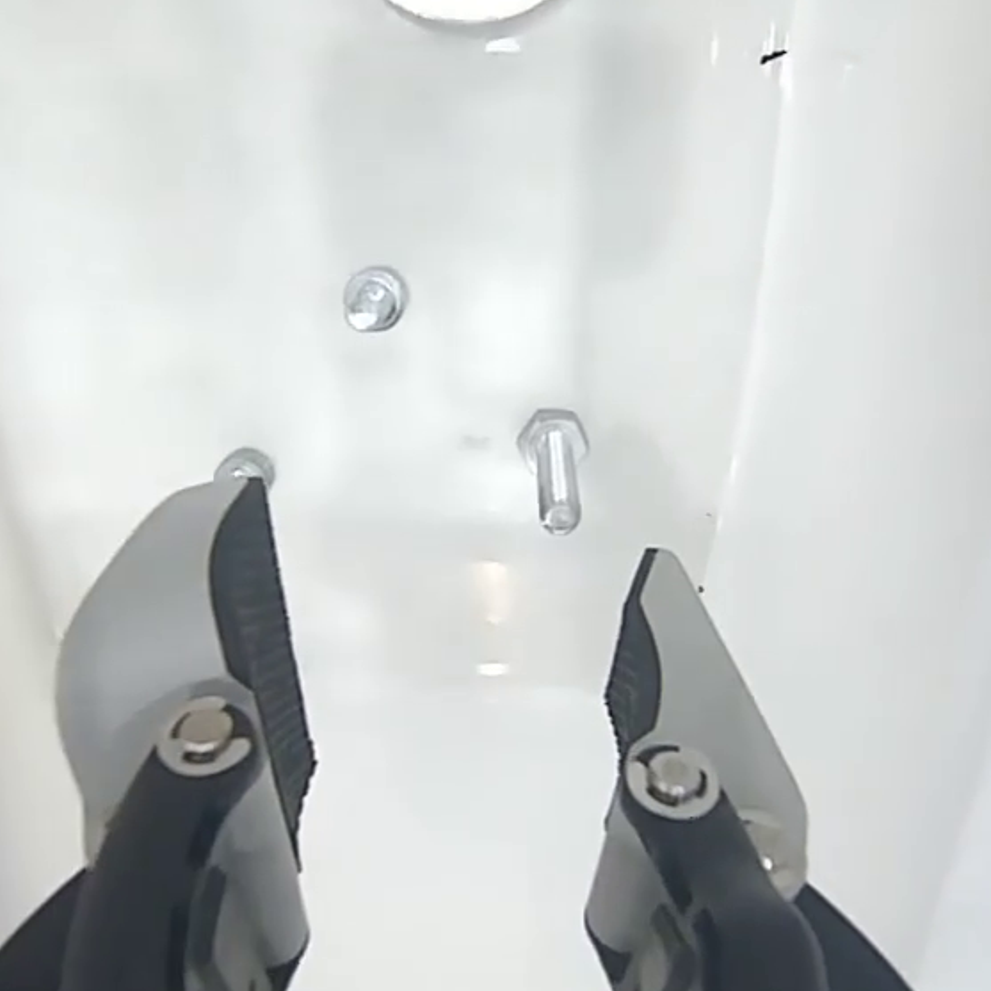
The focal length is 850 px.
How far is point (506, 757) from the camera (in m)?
0.236
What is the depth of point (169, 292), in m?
0.182
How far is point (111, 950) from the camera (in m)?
0.072
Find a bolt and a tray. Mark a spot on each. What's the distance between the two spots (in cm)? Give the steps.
Bolt: at (554, 465), depth ≈ 19.1 cm
Tray: at (490, 152), depth ≈ 16.4 cm
Offset across the image ≈ 6.0 cm
Depth offset = 19.1 - 16.4 = 2.7 cm
Total distance = √(offset across the image² + depth offset²) = √(6.0² + 2.7²) = 6.6 cm
